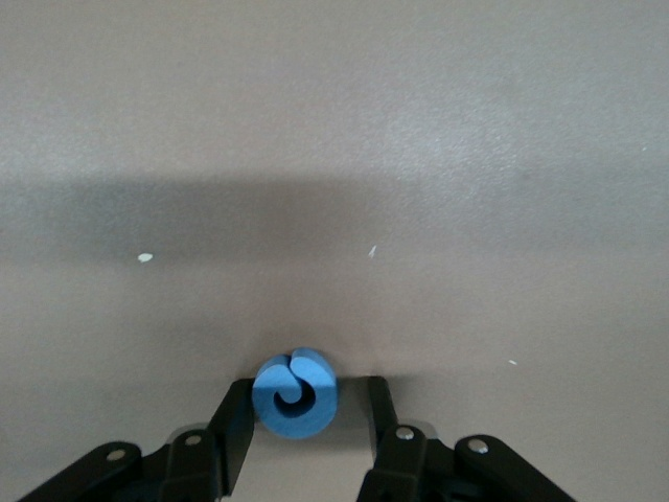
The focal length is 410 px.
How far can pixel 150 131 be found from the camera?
0.453ft

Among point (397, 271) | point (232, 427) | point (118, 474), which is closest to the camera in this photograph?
point (118, 474)

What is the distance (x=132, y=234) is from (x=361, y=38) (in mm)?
105

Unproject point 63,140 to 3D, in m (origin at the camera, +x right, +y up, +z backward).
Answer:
(-0.094, 0.039, -0.138)

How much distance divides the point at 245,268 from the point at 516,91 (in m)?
0.11

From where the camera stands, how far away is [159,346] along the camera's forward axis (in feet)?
0.49

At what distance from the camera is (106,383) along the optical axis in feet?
0.50

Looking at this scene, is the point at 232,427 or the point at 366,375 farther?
the point at 366,375

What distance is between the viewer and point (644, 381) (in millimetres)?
156

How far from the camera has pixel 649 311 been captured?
151 mm

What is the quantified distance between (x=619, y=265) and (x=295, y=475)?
0.484 ft

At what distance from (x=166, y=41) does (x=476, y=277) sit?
135 mm

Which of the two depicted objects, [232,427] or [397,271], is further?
[397,271]

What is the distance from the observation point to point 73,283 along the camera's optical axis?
0.15 meters

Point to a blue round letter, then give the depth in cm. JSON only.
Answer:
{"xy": [295, 392], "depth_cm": 14.4}

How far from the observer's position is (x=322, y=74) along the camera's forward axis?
13.6 centimetres

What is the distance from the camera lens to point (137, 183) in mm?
141

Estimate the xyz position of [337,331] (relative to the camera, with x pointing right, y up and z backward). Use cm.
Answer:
(0.0, -2.9, -15.0)
